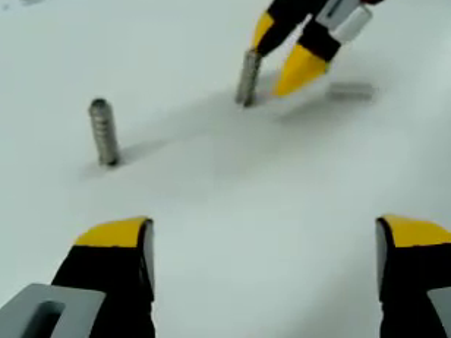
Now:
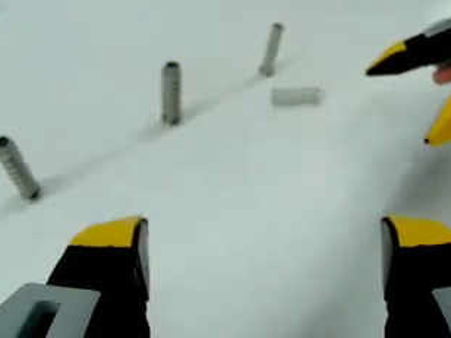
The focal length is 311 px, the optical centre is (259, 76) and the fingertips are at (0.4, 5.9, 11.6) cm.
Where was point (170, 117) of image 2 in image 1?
[244, 99]
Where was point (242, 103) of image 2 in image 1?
[304, 93]
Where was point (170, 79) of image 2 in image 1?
[250, 64]
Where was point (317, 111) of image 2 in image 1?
[370, 107]
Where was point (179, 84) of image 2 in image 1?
[255, 69]
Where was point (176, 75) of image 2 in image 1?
[257, 60]
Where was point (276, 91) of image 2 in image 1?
[334, 84]
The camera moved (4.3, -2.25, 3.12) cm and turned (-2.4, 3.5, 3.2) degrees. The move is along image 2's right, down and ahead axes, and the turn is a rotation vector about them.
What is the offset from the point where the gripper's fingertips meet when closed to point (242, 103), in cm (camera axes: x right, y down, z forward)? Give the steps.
Same point in image 1: (304, 93)
Lens distortion: small
Corrected for the turn = (304, 93) rotated by (2.4, -3.5, -3.2) degrees = (285, 78)
Parallax in x = 285 - 242 = 43 px
Pixels from centre = 285 - 259 = 26 px
Depth = (focal length * move right - pixels from centre * move ahead) / parallax = (311 * 4.3 - 26 * 3.12) / 43 = (1337.3 - 81.12) / 43 = 1256.18 / 43 = 29.2 cm
Right of the camera = (x - centre x) * depth / focal length = (242 - 259) * 29.2 / 311 = -1.6 cm
Down from the camera = (y - centre y) * depth / focal length = (103 - 76) * 29.2 / 311 = 2.5 cm
From the fingertips = (right, down, depth) - fingertips = (-1.6, 2.5, 29.2) - (0.4, 5.9, 11.6) = (-2.0, -3.4, 17.6) cm
Would closing now pinch that exact spot? no
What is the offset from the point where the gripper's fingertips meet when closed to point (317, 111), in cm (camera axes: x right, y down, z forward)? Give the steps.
Same point in image 1: (370, 107)
Lens distortion: too large to triangulate
Depth ~ 30.1 cm
Right of the camera = (x - centre x) * depth / focal length = (317 - 259) * 30.1 / 311 = 5.6 cm
Down from the camera = (y - centre y) * depth / focal length = (111 - 76) * 30.1 / 311 = 3.4 cm
From the fingertips = (right, down, depth) - fingertips = (5.6, 3.4, 30.1) - (0.4, 5.9, 11.6) = (5.2, -2.5, 18.5) cm
Would closing now pinch that exact spot? no
